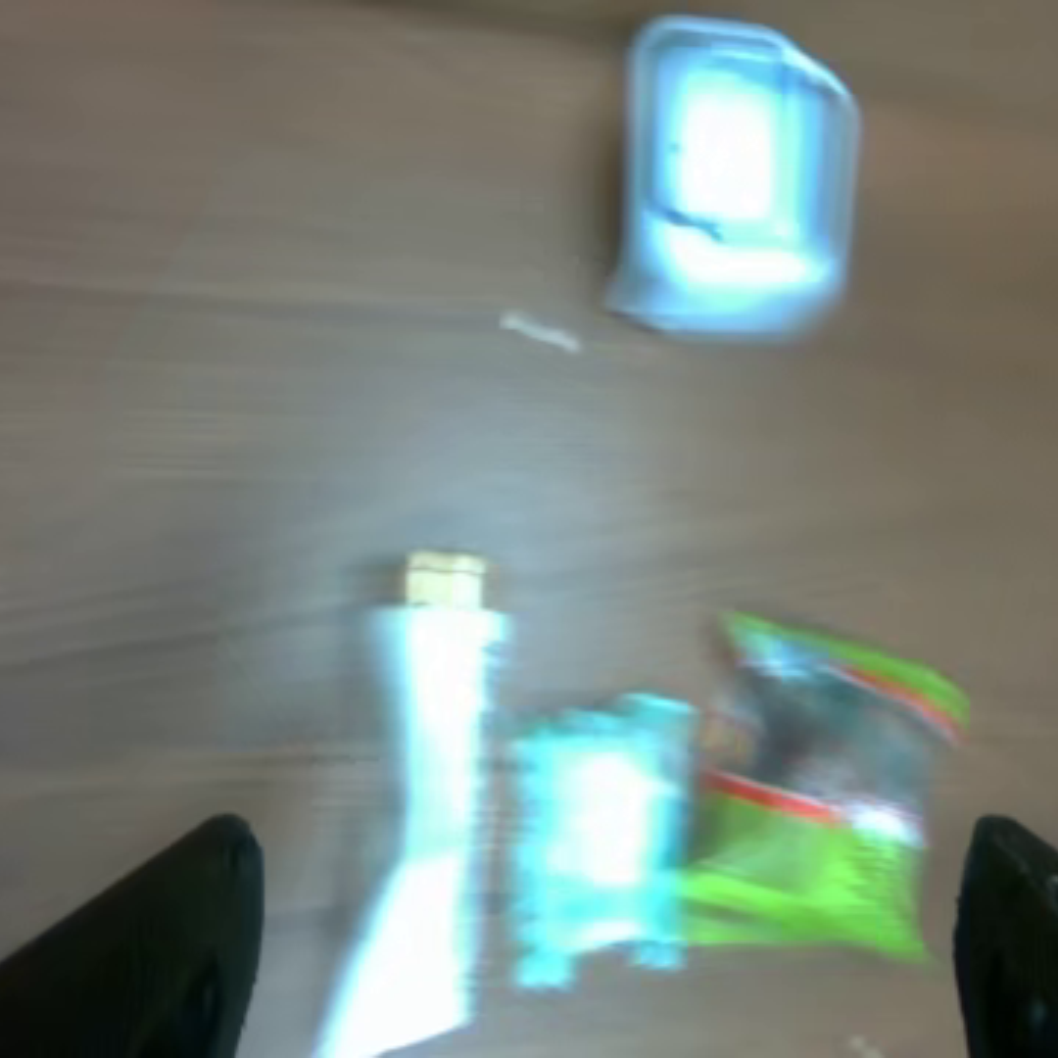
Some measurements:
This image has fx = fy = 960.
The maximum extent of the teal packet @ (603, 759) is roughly 11.0 centimetres.
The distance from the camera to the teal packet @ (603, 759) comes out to 44.4 centimetres.
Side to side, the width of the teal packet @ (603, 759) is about 7.7 centimetres.
